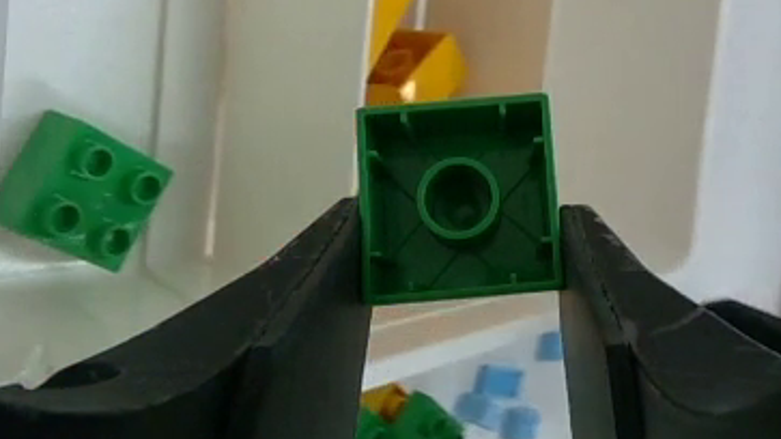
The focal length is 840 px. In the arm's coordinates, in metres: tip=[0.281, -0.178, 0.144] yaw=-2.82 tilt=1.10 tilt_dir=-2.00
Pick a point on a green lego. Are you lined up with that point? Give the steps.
Green lego: pixel (80, 192)
Going straight down, the gripper lands at: (479, 222)
Offset right in the image ≈ -0.012 m
Offset up in the image ≈ -0.011 m (measured in the arm's xy plane; from this camera angle, the point appears above the landing spot)
Image right, in the arm's axes = (cos(yaw), sin(yaw)) = (cos(-2.82), sin(-2.82)) = (-0.949, -0.316)
Image up, in the arm's axes = (-sin(yaw), cos(yaw)) = (0.316, -0.949)
Move = offset right × image right + offset up × image up = -0.012 × (-0.949, -0.316) + (-0.011) × (0.316, -0.949) = (0.008, 0.014) m
Goal = tip + move = (0.281, -0.178) + (0.008, 0.014) = (0.289, -0.164) m
Distance to move = √(0.008² + 0.014²) = 0.016 m
Lined up (within 0.02 m)? 0.016 < 0.02, so yes
